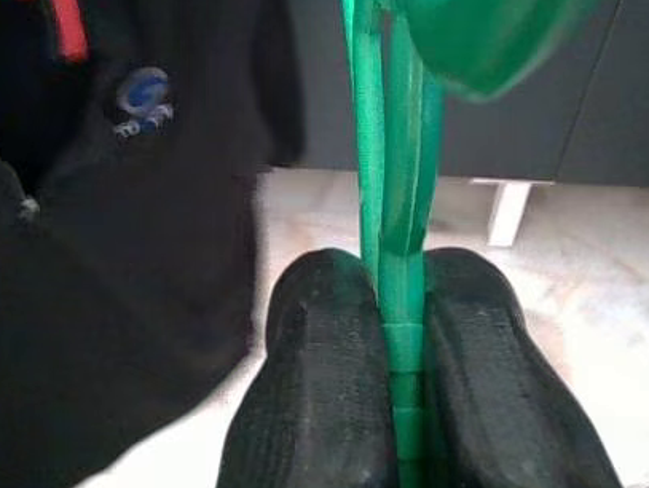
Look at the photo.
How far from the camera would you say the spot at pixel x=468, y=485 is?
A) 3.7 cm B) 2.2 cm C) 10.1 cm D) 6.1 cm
D) 6.1 cm
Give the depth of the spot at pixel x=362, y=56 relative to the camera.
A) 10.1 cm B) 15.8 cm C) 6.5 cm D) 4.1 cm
A) 10.1 cm
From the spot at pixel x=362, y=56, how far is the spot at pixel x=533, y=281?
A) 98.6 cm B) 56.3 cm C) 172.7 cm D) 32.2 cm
A) 98.6 cm
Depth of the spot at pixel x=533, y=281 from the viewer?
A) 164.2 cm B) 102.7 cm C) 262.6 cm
B) 102.7 cm
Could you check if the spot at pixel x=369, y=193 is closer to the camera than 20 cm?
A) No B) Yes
B) Yes
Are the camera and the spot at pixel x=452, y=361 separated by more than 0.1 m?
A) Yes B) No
B) No
